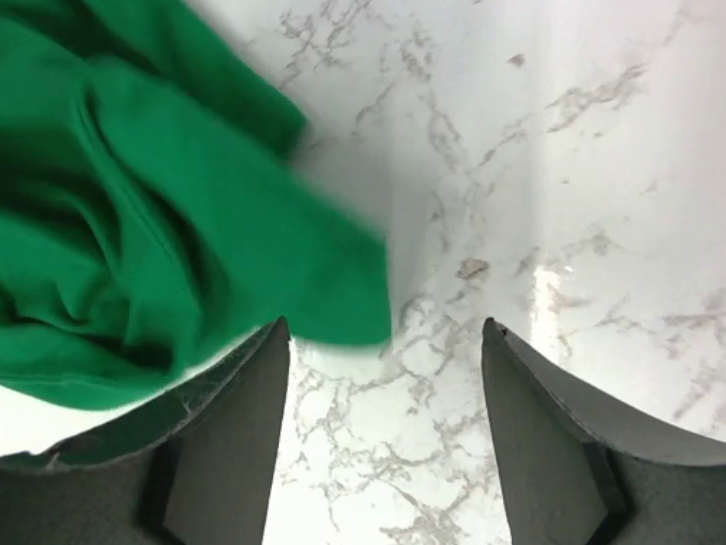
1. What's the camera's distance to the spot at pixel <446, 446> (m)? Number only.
0.233
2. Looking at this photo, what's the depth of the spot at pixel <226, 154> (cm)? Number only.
19.5
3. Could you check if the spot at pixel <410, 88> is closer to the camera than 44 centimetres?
yes
